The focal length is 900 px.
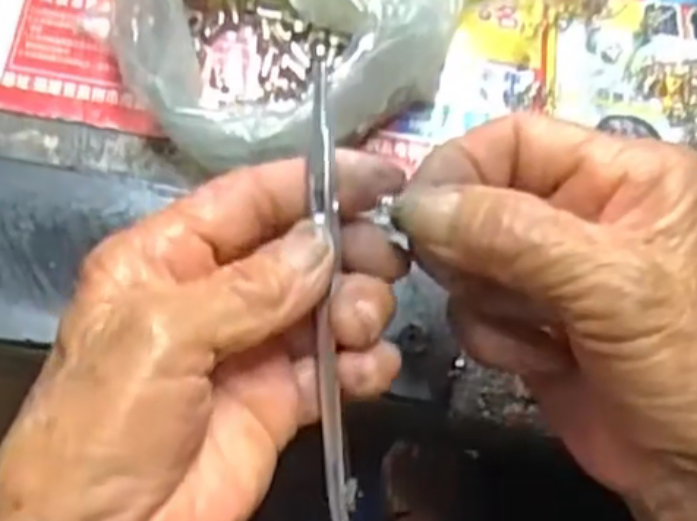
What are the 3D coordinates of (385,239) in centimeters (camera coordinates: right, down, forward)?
(1.0, -0.6, 23.7)

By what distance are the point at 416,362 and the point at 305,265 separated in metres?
0.079

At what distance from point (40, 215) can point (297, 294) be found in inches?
4.29

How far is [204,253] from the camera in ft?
0.733

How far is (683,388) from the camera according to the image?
198mm

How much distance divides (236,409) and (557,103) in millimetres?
184

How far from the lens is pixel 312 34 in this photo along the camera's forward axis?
325 millimetres

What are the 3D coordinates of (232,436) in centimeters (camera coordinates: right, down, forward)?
(-2.8, 4.3, 21.5)

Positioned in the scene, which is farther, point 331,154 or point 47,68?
point 47,68

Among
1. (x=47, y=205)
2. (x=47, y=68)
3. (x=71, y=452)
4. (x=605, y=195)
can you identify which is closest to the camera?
(x=71, y=452)

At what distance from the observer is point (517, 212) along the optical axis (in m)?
0.206

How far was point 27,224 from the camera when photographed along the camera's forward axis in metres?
0.279

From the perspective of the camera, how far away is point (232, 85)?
31.8cm

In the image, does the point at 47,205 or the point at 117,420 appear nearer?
the point at 117,420

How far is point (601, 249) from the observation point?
20.2 centimetres

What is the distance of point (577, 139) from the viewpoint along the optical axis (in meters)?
0.225

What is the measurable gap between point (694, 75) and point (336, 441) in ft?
0.706

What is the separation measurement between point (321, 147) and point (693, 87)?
0.186m

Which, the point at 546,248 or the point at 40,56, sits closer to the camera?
the point at 546,248

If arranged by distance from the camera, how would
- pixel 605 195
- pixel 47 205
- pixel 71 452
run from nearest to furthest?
pixel 71 452
pixel 605 195
pixel 47 205

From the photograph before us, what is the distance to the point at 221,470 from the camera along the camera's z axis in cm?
20.6

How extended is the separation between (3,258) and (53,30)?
9.3 centimetres

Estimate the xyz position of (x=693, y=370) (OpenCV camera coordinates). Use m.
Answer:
(0.076, 0.024, 0.198)
